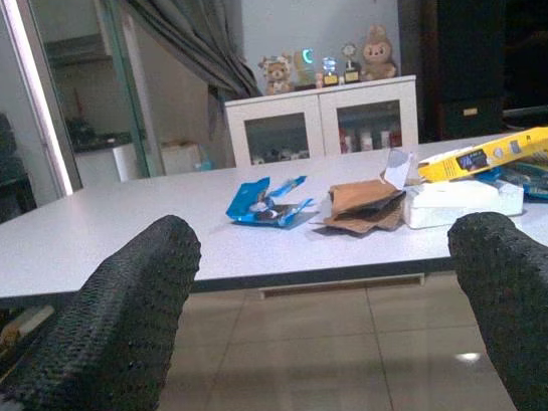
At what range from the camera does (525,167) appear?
52.1cm

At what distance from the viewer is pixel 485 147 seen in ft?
1.75

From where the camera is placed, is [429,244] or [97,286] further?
[429,244]

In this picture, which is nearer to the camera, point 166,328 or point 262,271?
point 166,328

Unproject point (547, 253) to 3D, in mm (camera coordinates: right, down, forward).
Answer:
(48, 9, 70)

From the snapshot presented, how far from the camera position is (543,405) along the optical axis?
0.07 m

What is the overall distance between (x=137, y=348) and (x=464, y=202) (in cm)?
50.1

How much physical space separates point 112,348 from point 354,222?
48.6 centimetres

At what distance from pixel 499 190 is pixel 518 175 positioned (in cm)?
3.7

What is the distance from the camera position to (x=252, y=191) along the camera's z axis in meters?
0.62

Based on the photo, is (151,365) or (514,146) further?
(514,146)

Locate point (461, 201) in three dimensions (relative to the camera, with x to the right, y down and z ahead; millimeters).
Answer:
(234, -5, 500)

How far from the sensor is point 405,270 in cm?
42.6

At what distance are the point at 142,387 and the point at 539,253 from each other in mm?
73

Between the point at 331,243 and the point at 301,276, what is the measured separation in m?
0.08

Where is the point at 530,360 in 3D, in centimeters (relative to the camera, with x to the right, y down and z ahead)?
(4.5, 2.7, 6.9)

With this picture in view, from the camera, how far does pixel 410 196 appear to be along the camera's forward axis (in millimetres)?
539

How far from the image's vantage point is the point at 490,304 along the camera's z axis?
82mm

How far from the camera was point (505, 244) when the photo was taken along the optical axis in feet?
0.25

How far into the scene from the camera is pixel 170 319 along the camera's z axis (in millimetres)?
86

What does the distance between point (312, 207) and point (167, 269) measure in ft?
1.90
